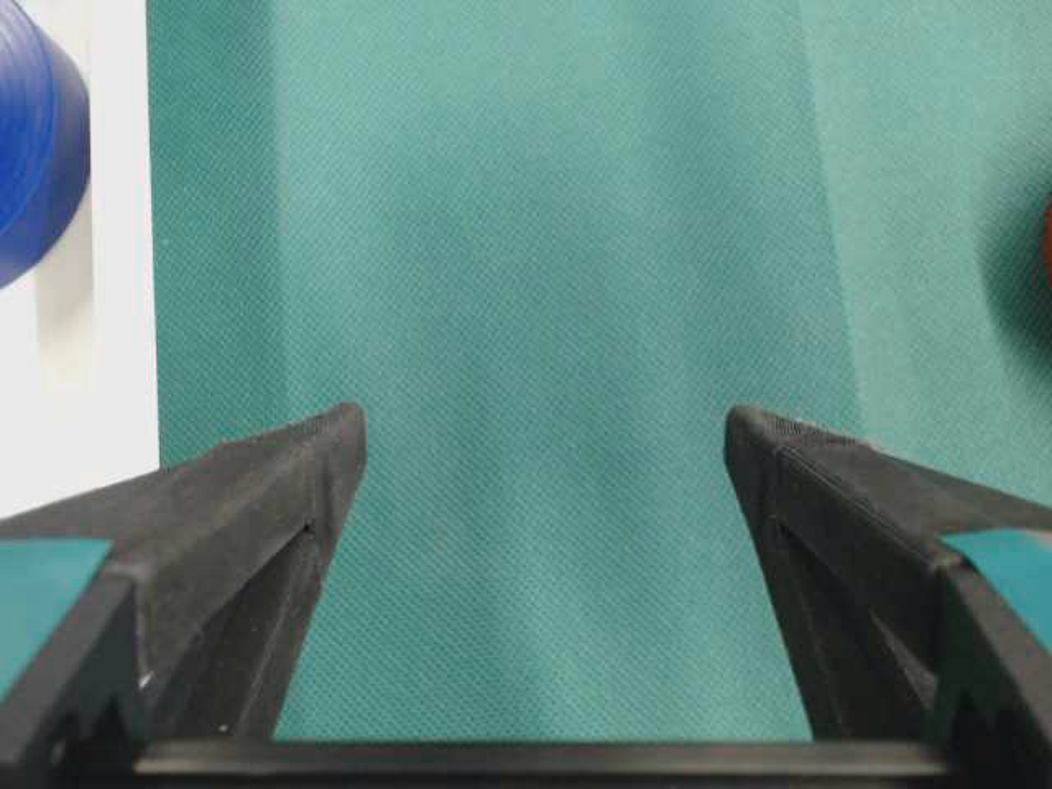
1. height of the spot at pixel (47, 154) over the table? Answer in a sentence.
Measured up from the table, the spot at pixel (47, 154) is at 0.8 in.
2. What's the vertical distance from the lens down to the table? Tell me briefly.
The camera is 8.7 in above the table.
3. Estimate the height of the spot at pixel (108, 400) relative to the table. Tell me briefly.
The spot at pixel (108, 400) is 1.7 in above the table.
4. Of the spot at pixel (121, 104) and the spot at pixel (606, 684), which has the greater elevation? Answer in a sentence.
Of the spot at pixel (121, 104) and the spot at pixel (606, 684), the spot at pixel (121, 104) is higher.
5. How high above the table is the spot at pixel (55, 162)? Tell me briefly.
The spot at pixel (55, 162) is 0.7 in above the table.
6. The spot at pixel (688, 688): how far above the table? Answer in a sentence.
Relative to the table, the height of the spot at pixel (688, 688) is 0.0 in.
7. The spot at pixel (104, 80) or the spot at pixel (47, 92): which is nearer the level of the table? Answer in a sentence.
Of the spot at pixel (104, 80) and the spot at pixel (47, 92), the spot at pixel (47, 92) is lower.
